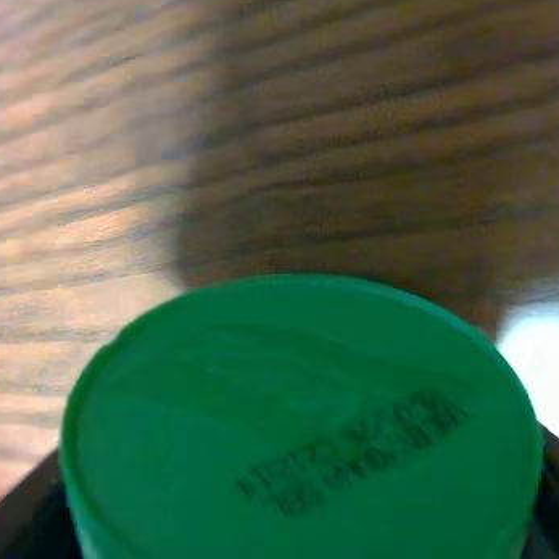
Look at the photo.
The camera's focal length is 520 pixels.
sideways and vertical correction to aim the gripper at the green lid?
0.2 centimeters to the right, 2.5 centimeters up
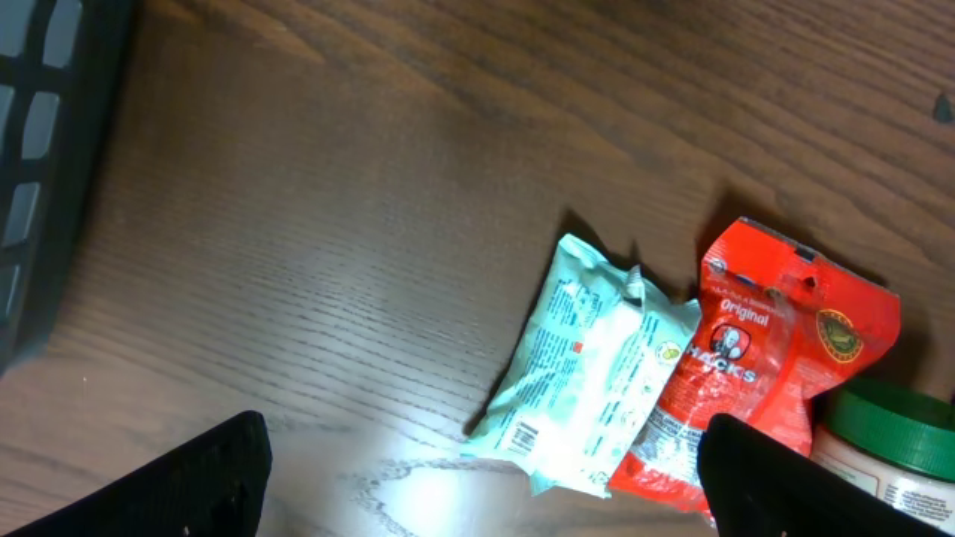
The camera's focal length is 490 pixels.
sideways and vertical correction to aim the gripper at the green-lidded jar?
19.1 centimeters to the right, 10.1 centimeters down
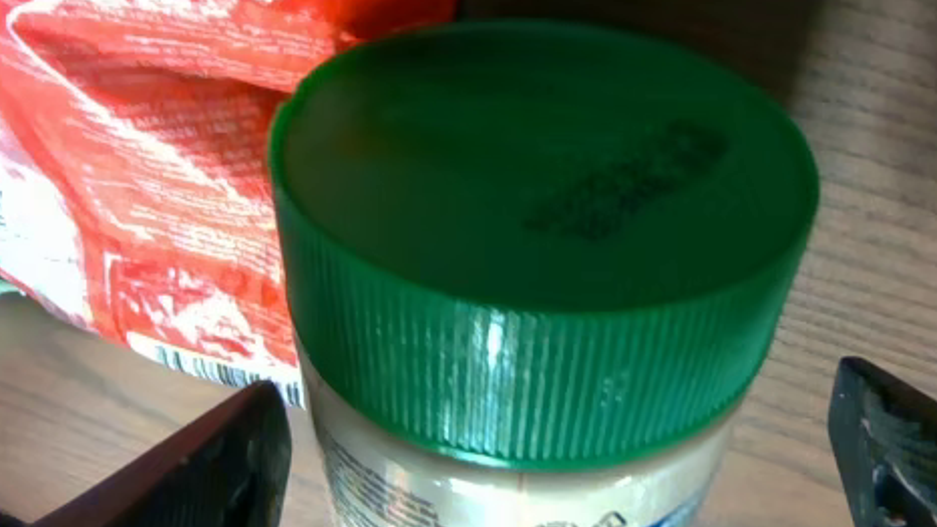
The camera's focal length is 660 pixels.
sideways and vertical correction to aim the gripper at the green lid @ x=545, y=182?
0.1 centimeters to the right, 4.2 centimeters up
